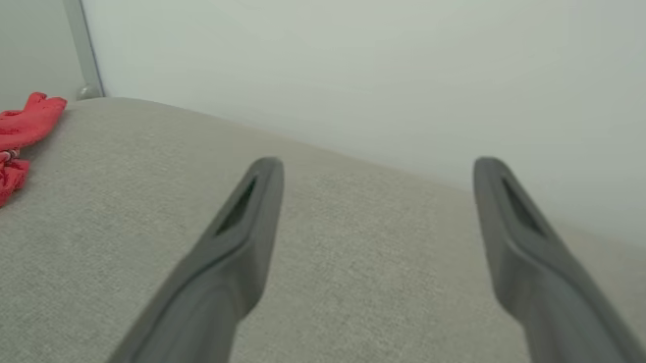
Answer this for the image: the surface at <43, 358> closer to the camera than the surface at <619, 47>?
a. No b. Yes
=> b
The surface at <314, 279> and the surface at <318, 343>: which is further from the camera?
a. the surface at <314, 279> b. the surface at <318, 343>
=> a
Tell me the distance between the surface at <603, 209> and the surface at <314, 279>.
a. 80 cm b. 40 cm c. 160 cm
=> b
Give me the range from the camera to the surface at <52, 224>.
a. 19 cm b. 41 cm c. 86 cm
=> b
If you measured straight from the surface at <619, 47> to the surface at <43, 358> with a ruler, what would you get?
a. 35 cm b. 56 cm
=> b
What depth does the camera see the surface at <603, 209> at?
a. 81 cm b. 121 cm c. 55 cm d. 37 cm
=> c
